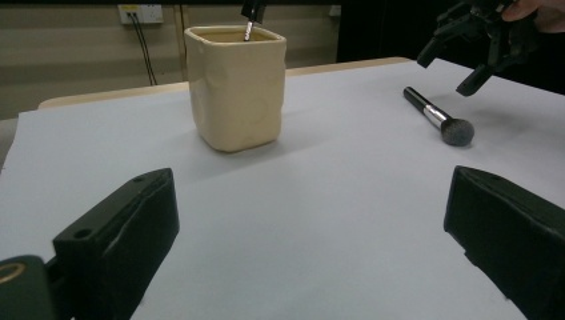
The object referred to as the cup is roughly 0.133 metres long.
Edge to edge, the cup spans 0.094 metres.
